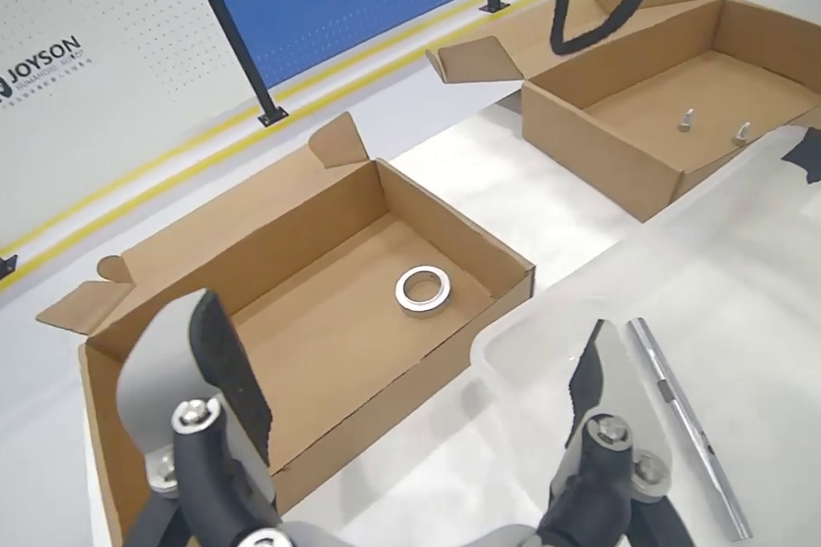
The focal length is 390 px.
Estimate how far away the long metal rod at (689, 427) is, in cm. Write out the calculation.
Real span ≈ 15.0 cm
Opposite edges: (637, 317), (743, 539)
Apparent span = √((743 − 637)² + (539 − 317)²) = 246 px
Distance = focal length × real span / apparent span = 390 × 15.0 / 246 = 23.8 cm
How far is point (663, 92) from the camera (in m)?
0.45
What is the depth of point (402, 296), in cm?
35.8
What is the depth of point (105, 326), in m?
0.34
